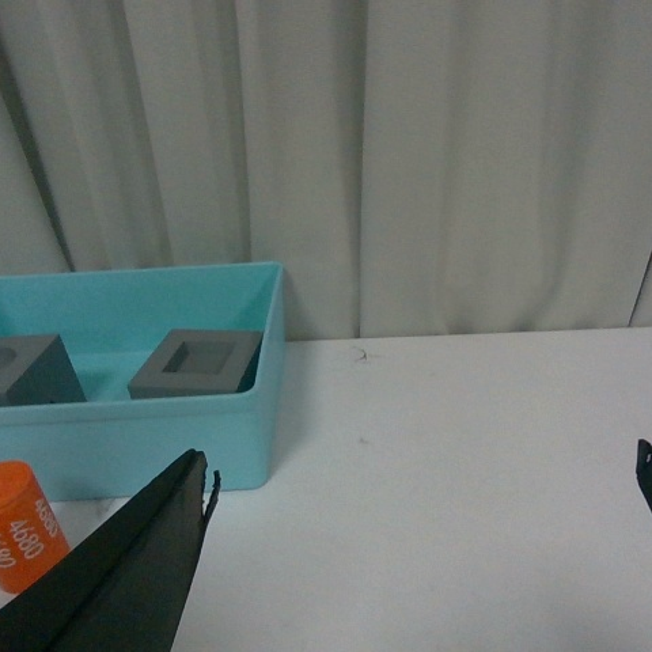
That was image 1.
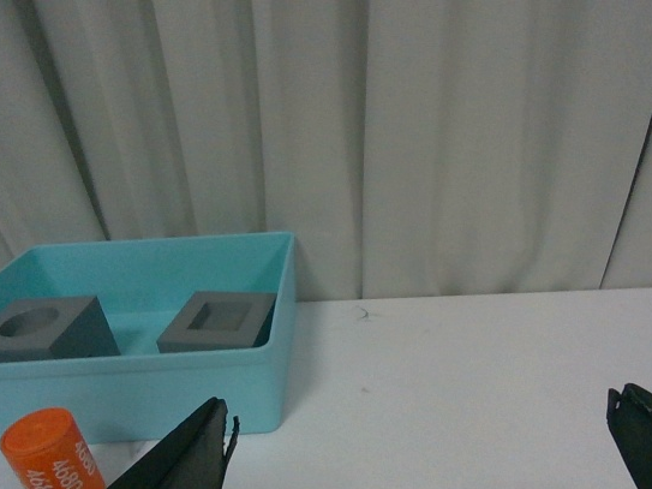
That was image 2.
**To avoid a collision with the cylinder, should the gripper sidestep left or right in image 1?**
Right.

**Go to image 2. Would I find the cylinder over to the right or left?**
Left.

